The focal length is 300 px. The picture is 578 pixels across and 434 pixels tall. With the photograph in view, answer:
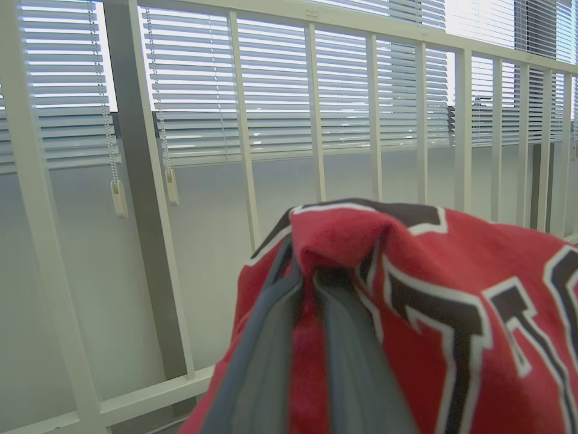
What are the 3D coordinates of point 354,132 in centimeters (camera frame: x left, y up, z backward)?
(-20.3, 25.7, -88.9)

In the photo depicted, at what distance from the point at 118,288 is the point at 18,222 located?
270 millimetres

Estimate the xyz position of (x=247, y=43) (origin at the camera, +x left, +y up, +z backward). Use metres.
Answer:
(0.097, 0.410, -0.689)

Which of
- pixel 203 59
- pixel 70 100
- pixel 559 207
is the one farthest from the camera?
pixel 559 207

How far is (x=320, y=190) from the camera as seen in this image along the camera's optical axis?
0.795m

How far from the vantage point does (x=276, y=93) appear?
0.765 m

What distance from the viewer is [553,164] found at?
1333 mm

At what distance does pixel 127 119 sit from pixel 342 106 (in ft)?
1.789

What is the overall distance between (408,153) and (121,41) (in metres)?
0.884

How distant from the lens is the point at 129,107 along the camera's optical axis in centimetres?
61.1

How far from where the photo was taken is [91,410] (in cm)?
59.7

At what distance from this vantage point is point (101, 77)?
1.938ft

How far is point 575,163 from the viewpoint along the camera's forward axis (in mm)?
1374

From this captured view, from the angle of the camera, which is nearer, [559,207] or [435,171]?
[435,171]

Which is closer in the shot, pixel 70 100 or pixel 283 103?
pixel 70 100

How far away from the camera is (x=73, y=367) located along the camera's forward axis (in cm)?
55.4

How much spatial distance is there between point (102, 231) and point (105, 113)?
287 millimetres

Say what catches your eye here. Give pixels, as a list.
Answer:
- red jersey (454, 337)
